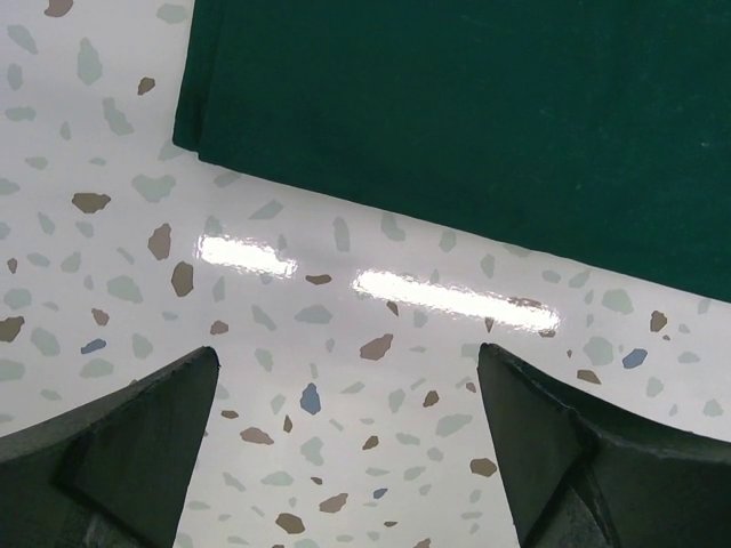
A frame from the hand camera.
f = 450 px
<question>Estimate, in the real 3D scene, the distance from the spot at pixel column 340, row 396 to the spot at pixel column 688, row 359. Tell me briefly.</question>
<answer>About 21 centimetres apart.</answer>
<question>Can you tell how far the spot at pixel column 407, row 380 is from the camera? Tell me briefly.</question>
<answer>Roughly 27 centimetres from the viewpoint.</answer>
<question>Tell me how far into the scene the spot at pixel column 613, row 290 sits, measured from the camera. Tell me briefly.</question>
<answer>Looks like 26 centimetres.</answer>
